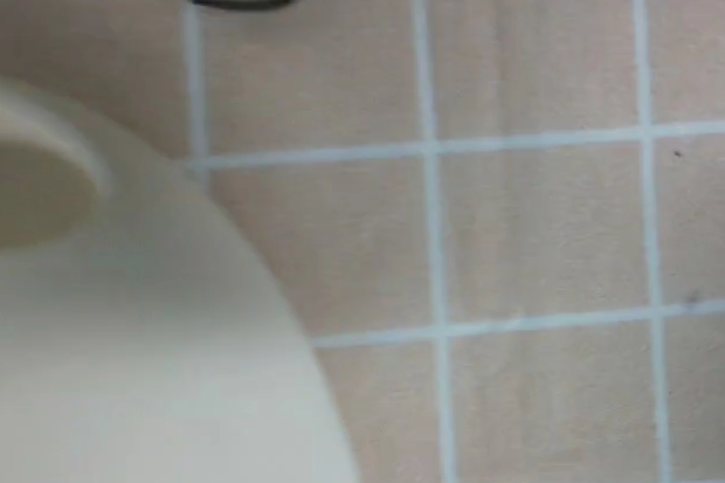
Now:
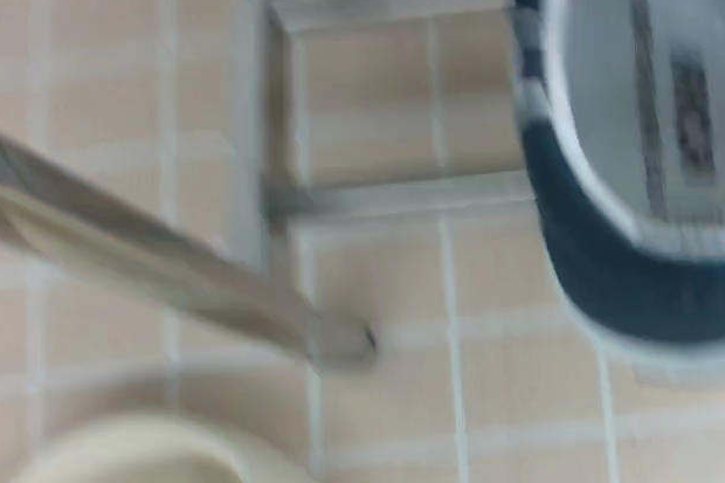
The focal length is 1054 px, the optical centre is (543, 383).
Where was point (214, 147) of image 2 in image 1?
out of view
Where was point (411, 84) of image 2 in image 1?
out of view
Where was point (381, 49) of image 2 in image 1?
out of view
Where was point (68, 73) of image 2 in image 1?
out of view
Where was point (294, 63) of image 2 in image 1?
out of view
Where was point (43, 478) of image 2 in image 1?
out of view
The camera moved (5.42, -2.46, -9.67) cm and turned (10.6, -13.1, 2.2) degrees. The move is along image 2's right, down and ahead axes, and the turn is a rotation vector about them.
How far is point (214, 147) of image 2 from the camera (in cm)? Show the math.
Match in image 1: out of view, so can't triangulate
Depth by eye ≈ 36.0 cm
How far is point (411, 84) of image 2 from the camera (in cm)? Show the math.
Match in image 1: out of view, so can't triangulate
Depth by eye ≈ 35.5 cm
